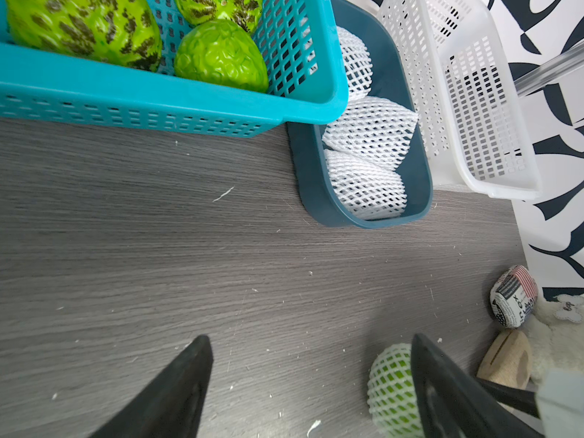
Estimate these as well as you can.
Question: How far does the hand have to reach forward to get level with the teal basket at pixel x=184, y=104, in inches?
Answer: ~2.5 inches

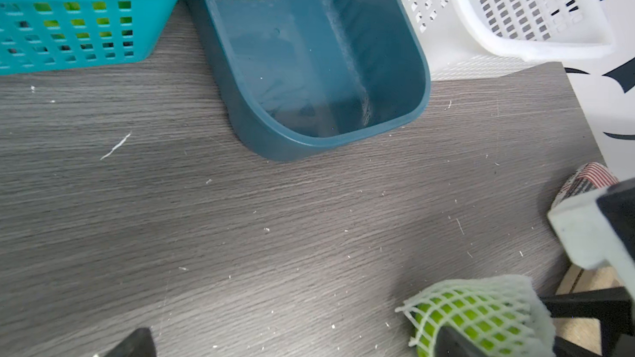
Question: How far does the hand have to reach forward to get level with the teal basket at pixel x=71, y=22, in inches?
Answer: ~3.6 inches

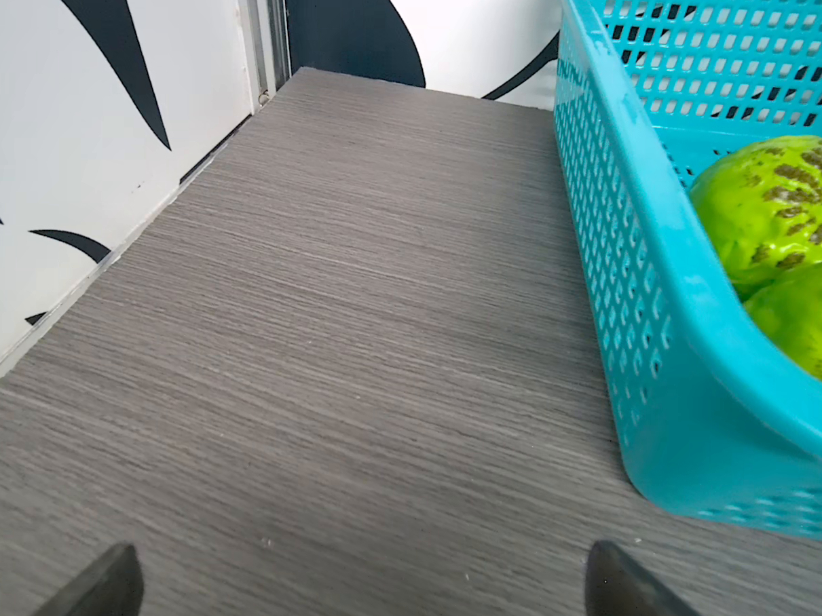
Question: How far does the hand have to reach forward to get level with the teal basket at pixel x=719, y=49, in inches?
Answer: ~11.3 inches

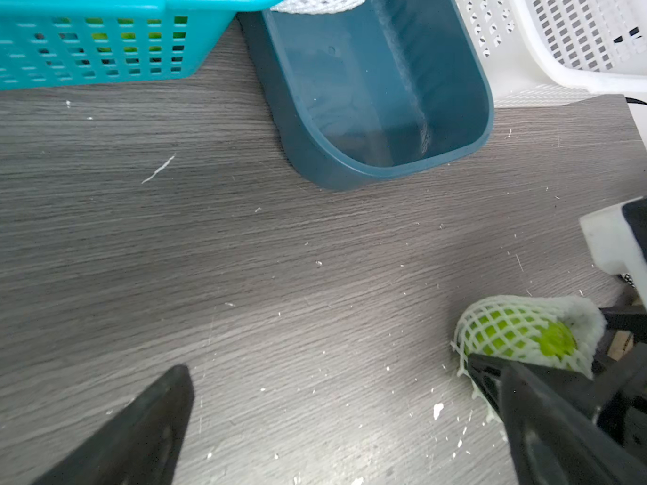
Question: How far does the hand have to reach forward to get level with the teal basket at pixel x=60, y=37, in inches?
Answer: ~3.3 inches

